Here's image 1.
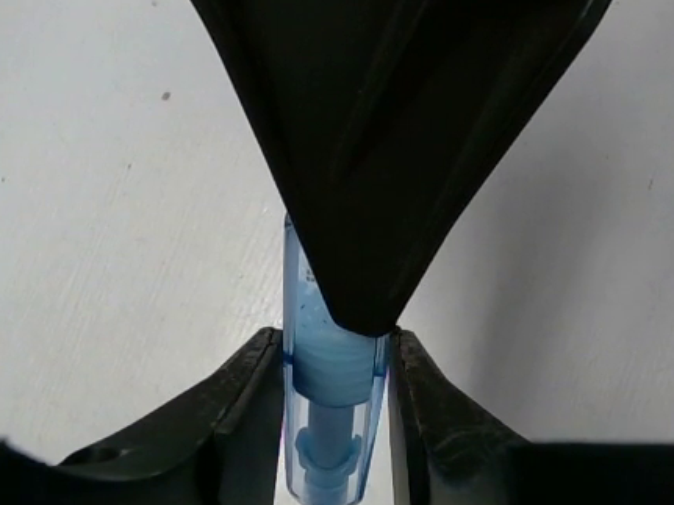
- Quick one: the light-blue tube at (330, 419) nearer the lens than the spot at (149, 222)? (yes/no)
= yes
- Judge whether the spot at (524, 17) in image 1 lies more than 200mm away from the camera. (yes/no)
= no
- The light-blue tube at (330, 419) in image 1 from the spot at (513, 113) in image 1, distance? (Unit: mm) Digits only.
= 83
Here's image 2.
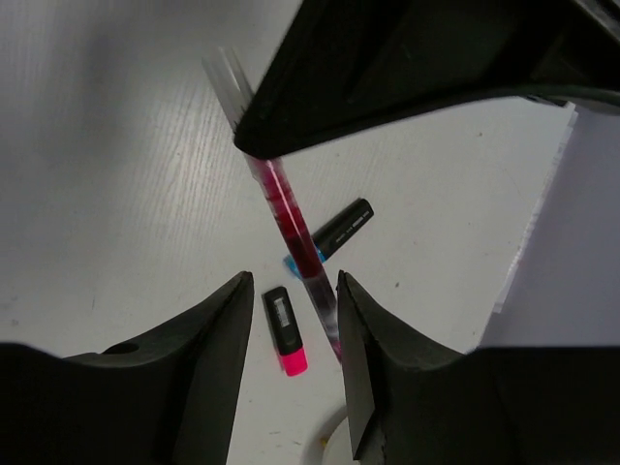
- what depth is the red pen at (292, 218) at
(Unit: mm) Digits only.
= 131
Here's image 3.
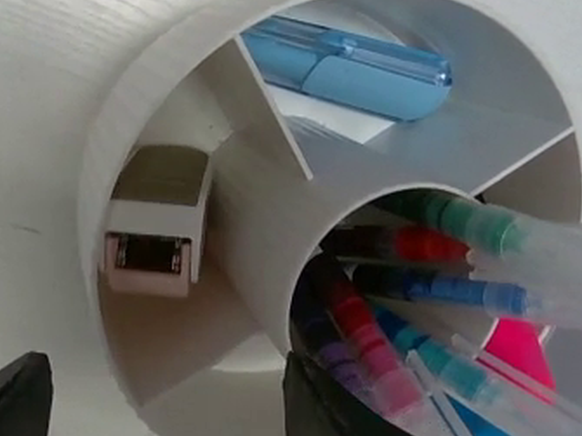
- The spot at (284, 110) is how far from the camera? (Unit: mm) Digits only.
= 258
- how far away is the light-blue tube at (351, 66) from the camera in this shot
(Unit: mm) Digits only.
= 226
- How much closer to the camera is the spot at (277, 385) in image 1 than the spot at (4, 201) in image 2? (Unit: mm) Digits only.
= 125
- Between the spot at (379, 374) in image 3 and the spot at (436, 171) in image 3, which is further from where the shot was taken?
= spot at (436, 171) in image 3
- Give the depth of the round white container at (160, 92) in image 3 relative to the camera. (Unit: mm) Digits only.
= 163
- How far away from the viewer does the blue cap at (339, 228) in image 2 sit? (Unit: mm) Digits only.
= 382
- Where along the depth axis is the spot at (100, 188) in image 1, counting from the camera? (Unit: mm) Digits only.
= 428
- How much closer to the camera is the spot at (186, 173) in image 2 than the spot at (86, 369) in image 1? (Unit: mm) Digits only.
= 95
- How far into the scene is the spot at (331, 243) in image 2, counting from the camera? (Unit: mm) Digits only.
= 381
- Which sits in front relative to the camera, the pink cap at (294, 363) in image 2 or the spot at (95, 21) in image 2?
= spot at (95, 21) in image 2
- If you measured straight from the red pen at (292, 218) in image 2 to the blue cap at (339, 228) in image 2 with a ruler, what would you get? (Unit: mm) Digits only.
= 253
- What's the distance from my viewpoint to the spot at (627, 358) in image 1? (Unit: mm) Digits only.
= 356
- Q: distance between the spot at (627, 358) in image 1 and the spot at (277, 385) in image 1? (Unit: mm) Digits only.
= 294
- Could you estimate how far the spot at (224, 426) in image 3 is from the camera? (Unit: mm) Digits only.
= 225
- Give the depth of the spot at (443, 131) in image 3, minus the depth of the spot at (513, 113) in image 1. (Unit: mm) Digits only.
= 130
